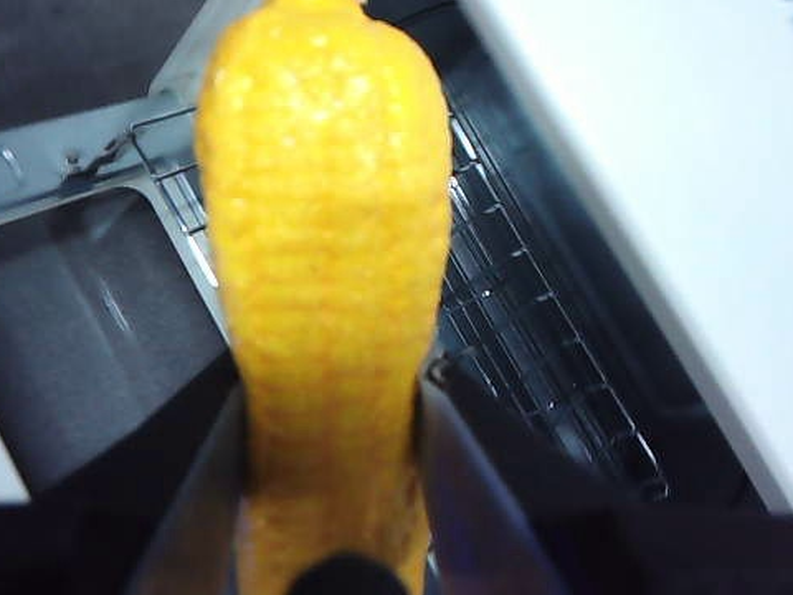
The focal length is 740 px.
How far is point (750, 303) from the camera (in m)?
0.211
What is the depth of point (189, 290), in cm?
33.6
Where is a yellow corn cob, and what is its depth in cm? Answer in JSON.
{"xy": [324, 138], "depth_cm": 9.6}
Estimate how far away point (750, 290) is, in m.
0.214
